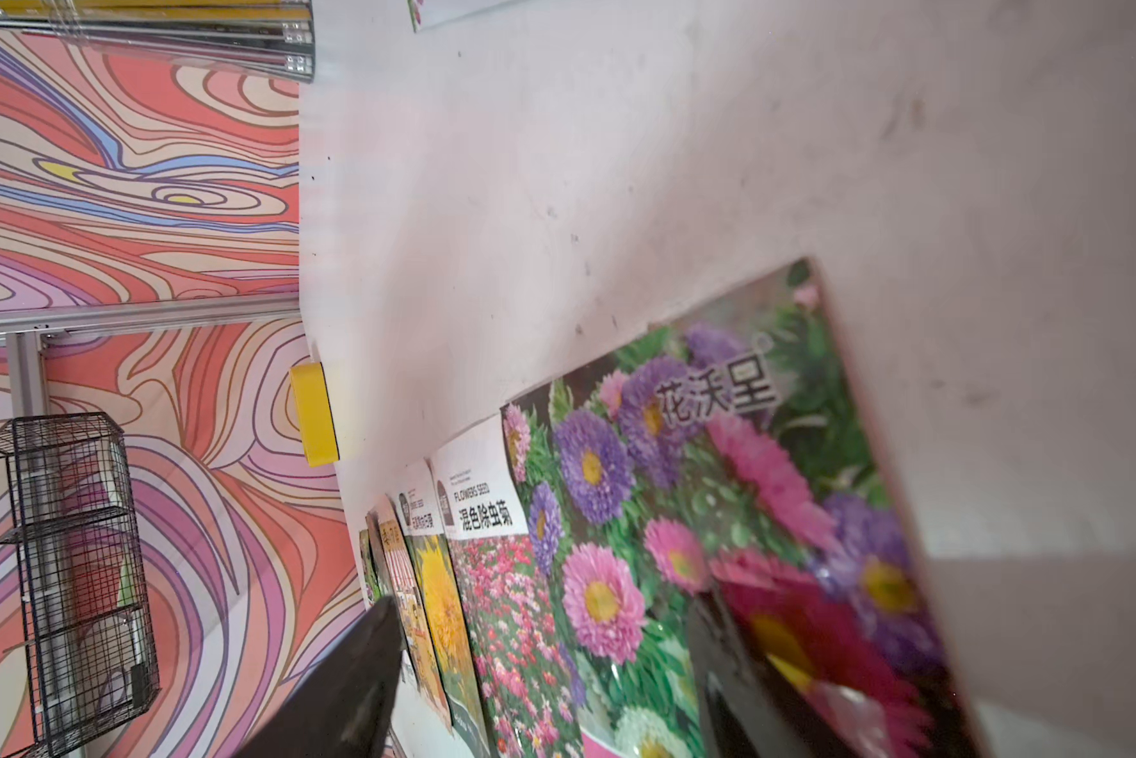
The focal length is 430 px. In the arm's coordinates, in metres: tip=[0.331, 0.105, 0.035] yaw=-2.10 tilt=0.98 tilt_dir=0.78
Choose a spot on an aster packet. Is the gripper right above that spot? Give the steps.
Aster packet: pixel (688, 496)
Going straight down, the gripper lands at: (646, 567)
Gap right in the image: about 0.011 m
Gap up in the image: about 0.025 m
Image right, in the arm's axes = (cos(yaw), sin(yaw)) = (cos(-2.10), sin(-2.10)) = (-0.505, -0.863)
Image up, in the arm's axes = (-sin(yaw), cos(yaw)) = (0.863, -0.505)
Move = gap right * image right + gap up * image up = 0.011 * (-0.505, -0.863) + 0.025 * (0.863, -0.505) = (0.016, -0.022) m
New position = tip + move = (0.331, 0.105) + (0.016, -0.022) = (0.347, 0.083) m
Distance to move = sqrt(0.016^2 + (-0.022)^2) = 0.027 m
Lined up (within 0.02 m)? 0.027 >= 0.02, so no
